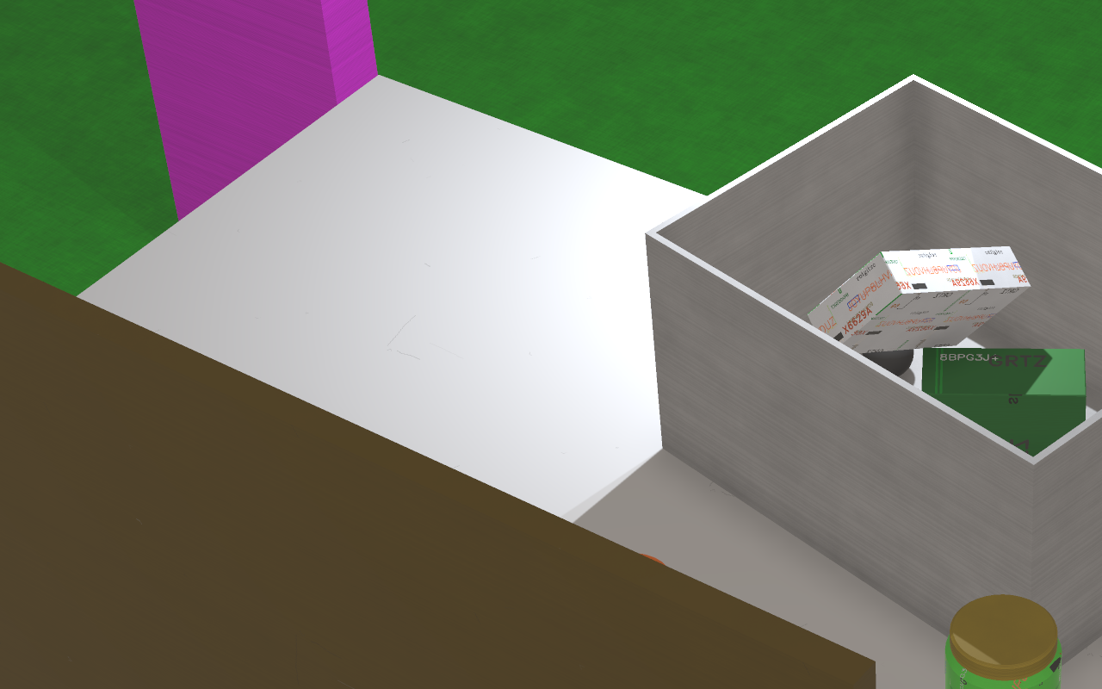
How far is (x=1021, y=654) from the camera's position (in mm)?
1968

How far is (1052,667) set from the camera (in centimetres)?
198.1

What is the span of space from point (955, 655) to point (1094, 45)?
226.2cm

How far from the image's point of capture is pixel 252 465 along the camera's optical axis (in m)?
1.700

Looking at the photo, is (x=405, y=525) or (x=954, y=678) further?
(x=954, y=678)

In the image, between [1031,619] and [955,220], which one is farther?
[955,220]

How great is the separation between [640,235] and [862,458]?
518mm

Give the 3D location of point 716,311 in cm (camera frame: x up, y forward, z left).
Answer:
(2.5, 222.9, -12.7)

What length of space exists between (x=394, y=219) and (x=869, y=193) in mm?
485

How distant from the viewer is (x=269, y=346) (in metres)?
2.545

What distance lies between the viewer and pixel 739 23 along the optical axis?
13.867 feet

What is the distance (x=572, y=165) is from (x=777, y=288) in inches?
15.35

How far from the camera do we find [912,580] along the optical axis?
7.195 ft

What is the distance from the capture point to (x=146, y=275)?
2645 millimetres

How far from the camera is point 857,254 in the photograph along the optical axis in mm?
2446

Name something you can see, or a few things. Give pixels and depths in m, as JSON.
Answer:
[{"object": "jar", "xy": [1003, 646], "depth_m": 1.976}]

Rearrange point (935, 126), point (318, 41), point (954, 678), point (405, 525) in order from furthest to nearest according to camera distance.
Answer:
point (318, 41), point (935, 126), point (954, 678), point (405, 525)

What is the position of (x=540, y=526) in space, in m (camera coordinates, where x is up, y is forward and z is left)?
(-0.098, 1.562, 0.006)
